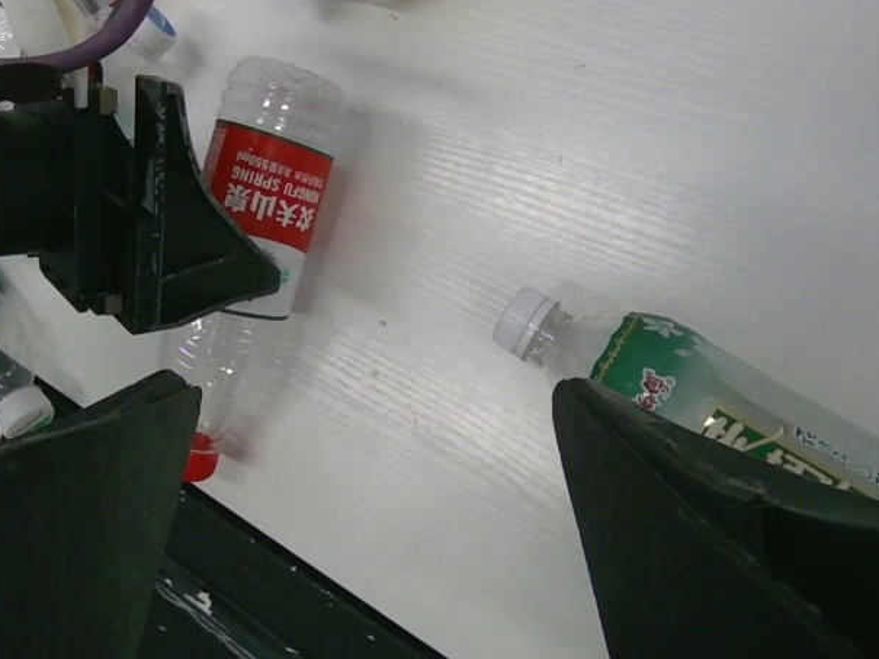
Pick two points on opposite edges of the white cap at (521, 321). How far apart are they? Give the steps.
Real span ~ 2.9 cm
Endpoints: (504, 349), (539, 292)
Span in the image = sqrt((539 - 504)**2 + (349 - 292)**2) = 67 px
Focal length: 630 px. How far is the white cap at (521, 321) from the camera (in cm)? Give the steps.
Distance = focal length * real span / span in the image = 630 * 2.9 / 67 = 27.3 cm
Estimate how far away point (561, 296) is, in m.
0.308
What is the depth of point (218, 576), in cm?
38.3
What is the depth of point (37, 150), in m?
0.230
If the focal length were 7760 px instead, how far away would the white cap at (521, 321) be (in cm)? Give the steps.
Distance = focal length * real span / span in the image = 7760 * 2.9 / 67 = 335.9 cm
